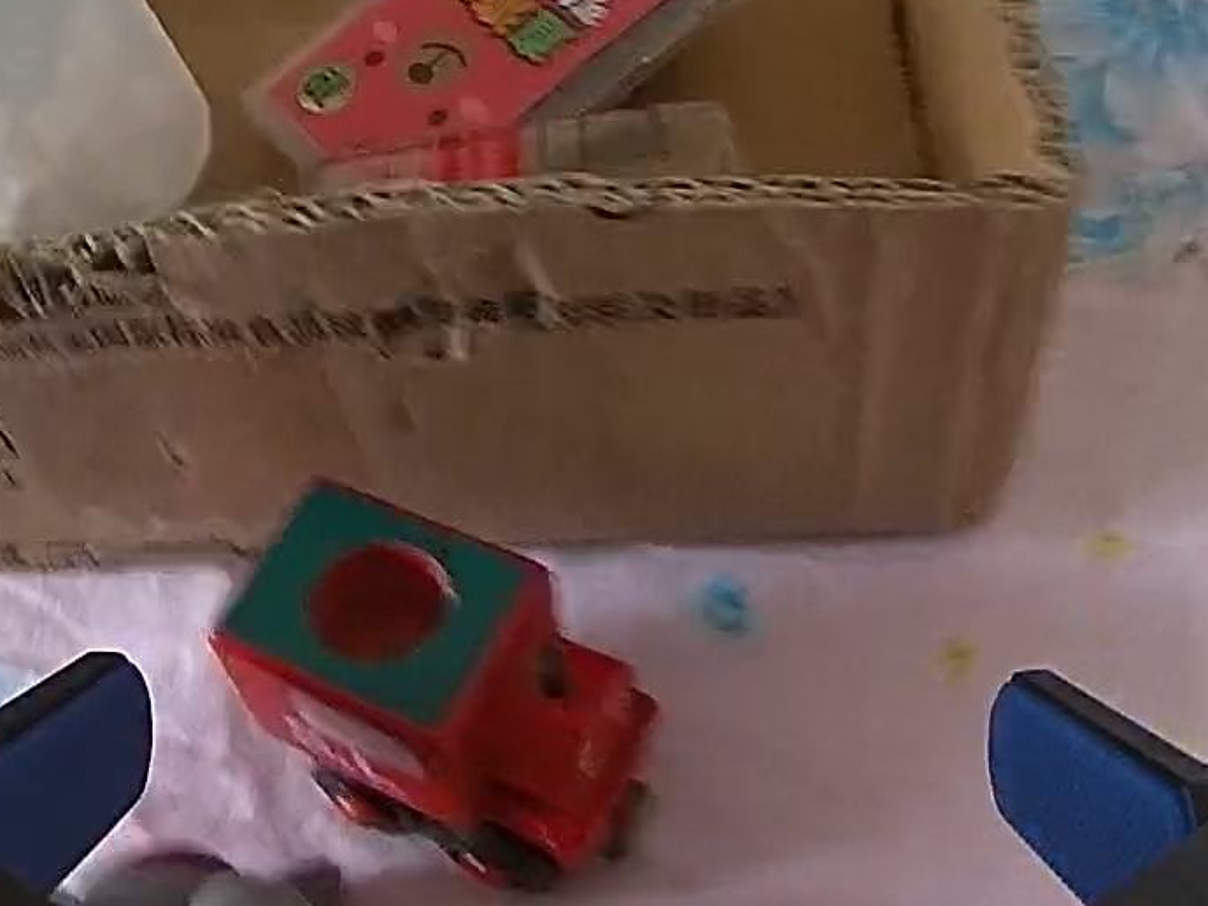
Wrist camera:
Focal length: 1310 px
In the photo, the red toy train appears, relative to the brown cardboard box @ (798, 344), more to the left.
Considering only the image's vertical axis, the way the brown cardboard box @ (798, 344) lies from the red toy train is up.
